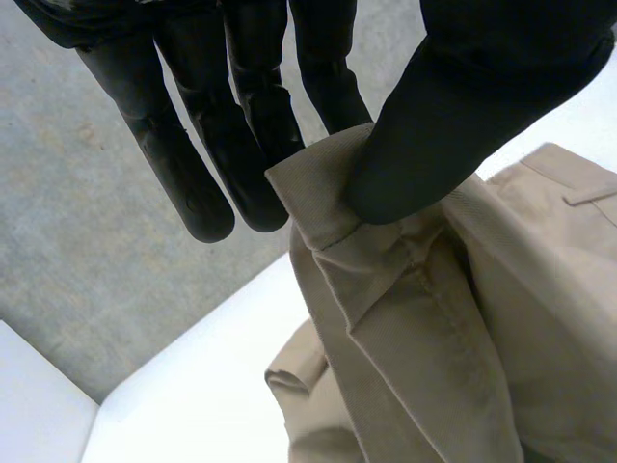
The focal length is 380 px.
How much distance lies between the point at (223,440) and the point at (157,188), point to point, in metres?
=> The distance is about 0.480 metres.
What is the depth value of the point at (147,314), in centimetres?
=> About 75.6 centimetres.
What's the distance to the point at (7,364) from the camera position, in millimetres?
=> Maybe 608 millimetres.
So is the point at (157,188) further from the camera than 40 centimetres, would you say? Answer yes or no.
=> yes
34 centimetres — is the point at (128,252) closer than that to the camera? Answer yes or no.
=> no
